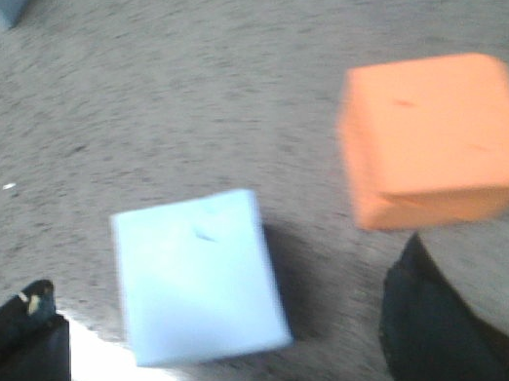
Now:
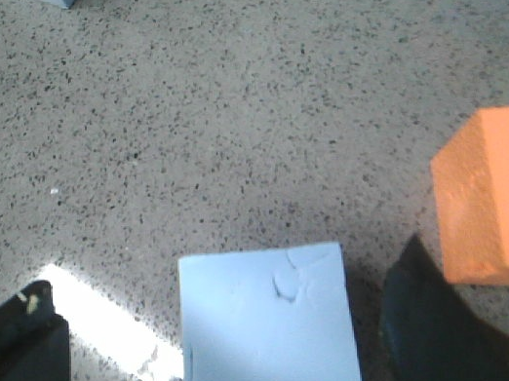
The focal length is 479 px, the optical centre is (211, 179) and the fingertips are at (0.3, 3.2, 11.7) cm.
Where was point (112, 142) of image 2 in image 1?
[59, 139]
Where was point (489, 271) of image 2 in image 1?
[385, 205]
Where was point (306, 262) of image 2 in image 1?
[221, 207]
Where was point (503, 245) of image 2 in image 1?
[387, 177]
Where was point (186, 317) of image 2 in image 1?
[124, 264]
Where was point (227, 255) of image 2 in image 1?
[154, 209]
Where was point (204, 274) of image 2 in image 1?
[137, 226]
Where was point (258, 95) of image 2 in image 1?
[186, 88]
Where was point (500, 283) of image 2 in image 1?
[401, 221]
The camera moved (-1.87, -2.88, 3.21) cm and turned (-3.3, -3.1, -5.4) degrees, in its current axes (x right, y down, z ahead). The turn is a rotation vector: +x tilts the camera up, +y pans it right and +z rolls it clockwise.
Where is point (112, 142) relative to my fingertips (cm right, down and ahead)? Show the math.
Same point in image 1: (59, 139)
Lens distortion: small
Corrected for the turn = (59, 139) rotated by (3.3, 3.1, 5.4) degrees = (92, 99)
Parallax in y = 99 - 142 = -43 px
Pixels from centre = 99 - 179 = -80 px
Depth = (focal length · move down - pixels from centre · move ahead) / parallax = (479 · (-2.88) - (-80) · 3.21) / (-43) = (-1379.52 - (-256.8)) / (-43) = -1122.72 / (-43) = 26.1 cm
Right of the camera = (x - centre x) · depth / focal length = (112 - 211) · 26.1 / 479 = -5.4 cm
Down from the camera = (y - centre y) · depth / focal length = (142 - 179) · 26.1 / 479 = -2.0 cm
From the fingertips = (right, down, depth) - fingertips = (-5.4, -2.0, 26.1) - (0.3, 3.2, 11.7) = (-5.7, -5.2, 14.4) cm
Is that point where the fingertips would close? no
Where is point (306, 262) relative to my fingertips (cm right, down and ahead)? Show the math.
Same point in image 1: (221, 207)
Lens distortion: small
Corrected for the turn = (221, 207) rotated by (3.3, 3.1, 5.4) degrees = (246, 181)
Parallax in y = 181 - 262 = -81 px
Pixels from centre = 181 - 179 = 2 px
Depth = (focal length · move down - pixels from centre · move ahead) / parallax = (479 · (-2.88) - 2 · 3.21) / (-81) = (-1379.52 - 6.42) / (-81) = -1385.94 / (-81) = 17.1 cm
Right of the camera = (x - centre x) · depth / focal length = (306 - 211) · 17.1 / 479 = 3.4 cm
Down from the camera = (y - centre y) · depth / focal length = (262 - 179) · 17.1 / 479 = 3.0 cm
From the fingertips = (right, down, depth) - fingertips = (3.4, 3.0, 17.1) - (0.3, 3.2, 11.7) = (3.1, -0.2, 5.4) cm
Is that point where the fingertips would close? no
